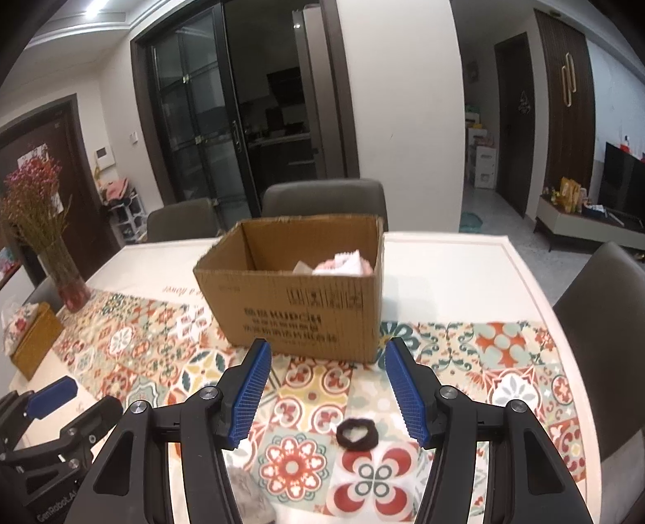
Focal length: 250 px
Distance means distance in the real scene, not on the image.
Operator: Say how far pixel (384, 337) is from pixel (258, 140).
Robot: About 3.56 meters.
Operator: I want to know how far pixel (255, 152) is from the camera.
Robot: About 3.29 meters.
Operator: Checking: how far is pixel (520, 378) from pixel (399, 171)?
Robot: About 1.23 meters.
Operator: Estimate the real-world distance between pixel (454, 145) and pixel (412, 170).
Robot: About 0.28 meters.
